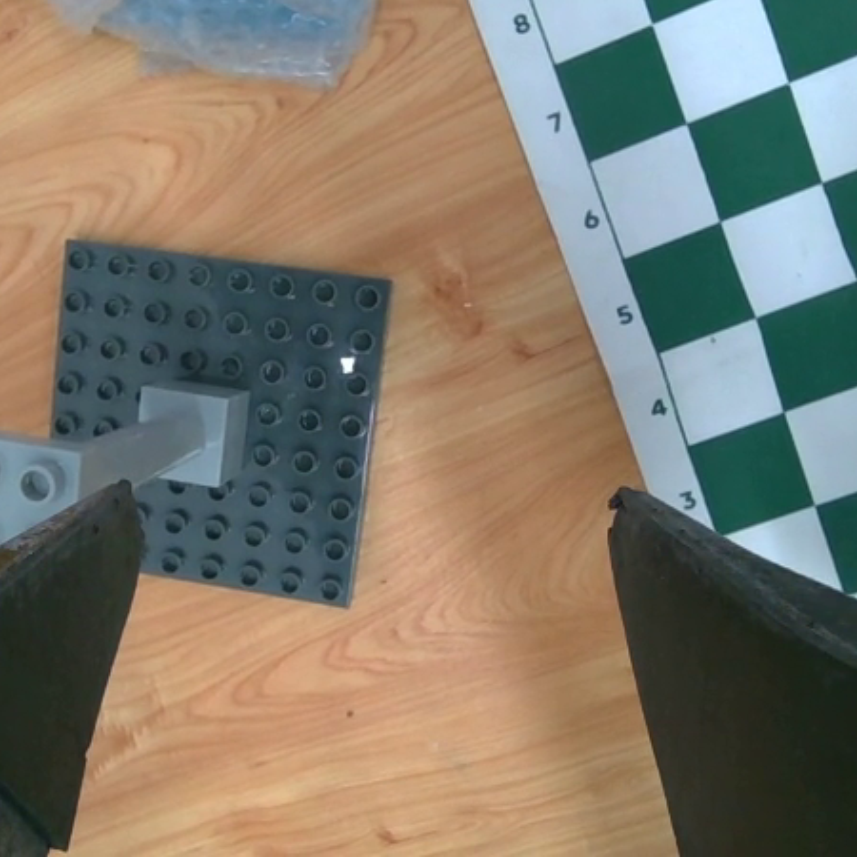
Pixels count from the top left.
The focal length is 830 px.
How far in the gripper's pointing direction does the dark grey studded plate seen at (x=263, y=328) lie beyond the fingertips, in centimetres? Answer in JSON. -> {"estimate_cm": 13.8}
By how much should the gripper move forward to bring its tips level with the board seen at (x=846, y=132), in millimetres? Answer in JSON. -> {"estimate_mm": 177}
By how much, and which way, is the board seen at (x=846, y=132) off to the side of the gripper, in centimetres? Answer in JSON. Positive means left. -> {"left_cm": -16.4}
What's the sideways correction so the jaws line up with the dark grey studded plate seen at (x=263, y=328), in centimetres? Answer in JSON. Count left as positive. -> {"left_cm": 4.4}
